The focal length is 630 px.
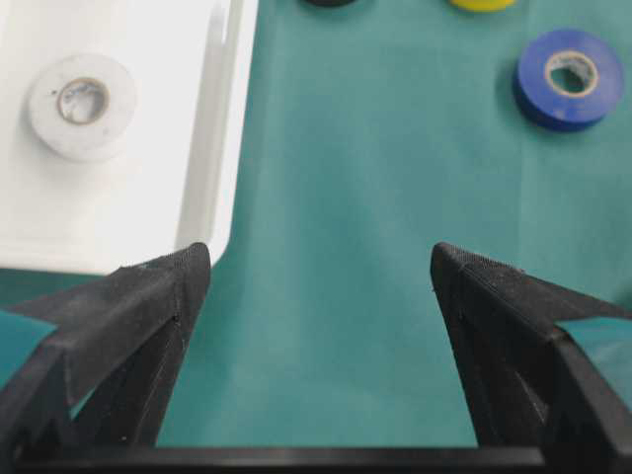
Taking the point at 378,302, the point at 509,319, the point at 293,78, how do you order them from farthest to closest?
the point at 293,78 → the point at 378,302 → the point at 509,319

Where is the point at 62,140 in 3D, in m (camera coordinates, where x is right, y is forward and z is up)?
(-0.168, 0.430, 0.062)

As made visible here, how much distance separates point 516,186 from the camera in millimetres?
444

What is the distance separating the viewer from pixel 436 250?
0.524 feet

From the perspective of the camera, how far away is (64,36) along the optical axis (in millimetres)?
475

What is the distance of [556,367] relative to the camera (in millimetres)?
91

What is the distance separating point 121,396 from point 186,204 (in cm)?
31.6

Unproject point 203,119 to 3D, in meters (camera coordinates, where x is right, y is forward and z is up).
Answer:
(-0.076, 0.456, 0.081)

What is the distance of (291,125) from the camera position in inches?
17.97

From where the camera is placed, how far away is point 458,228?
17.13 inches

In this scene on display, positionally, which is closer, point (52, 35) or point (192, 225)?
point (192, 225)

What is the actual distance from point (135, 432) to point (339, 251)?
1.023 ft

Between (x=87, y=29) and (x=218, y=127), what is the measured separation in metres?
0.141

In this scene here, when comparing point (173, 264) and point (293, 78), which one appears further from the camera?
point (293, 78)

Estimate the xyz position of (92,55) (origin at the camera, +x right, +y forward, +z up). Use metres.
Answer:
(-0.154, 0.447, 0.126)

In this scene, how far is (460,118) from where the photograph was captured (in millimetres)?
459

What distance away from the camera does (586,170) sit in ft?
1.466

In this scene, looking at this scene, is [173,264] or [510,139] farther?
[510,139]

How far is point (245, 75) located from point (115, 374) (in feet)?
1.065

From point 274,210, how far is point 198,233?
0.177ft

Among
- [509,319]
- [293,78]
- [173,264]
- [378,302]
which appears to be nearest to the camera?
[509,319]

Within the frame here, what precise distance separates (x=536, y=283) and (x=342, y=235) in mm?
311

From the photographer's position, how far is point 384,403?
402 mm
